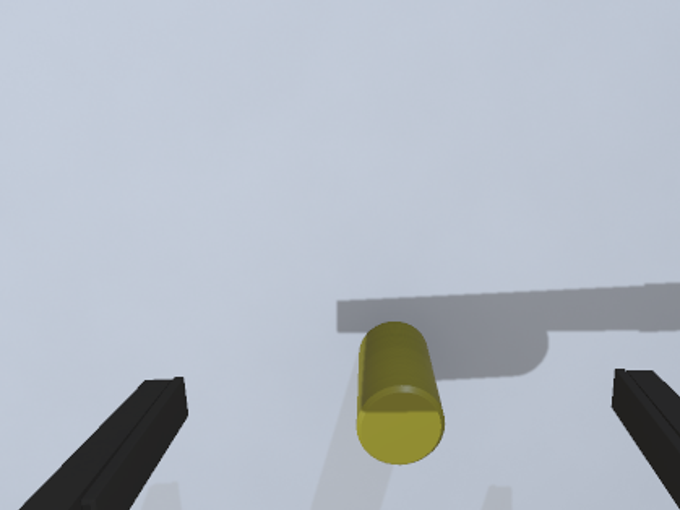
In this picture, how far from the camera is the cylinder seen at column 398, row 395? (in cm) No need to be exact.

around 12 centimetres

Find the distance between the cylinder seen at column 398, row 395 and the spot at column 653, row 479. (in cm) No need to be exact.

around 11 centimetres

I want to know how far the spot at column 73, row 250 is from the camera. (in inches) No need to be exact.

around 6 inches

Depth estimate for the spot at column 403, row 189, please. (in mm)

around 141 millimetres

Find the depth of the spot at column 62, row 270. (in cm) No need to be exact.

around 15 centimetres

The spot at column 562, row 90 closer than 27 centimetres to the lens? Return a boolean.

true

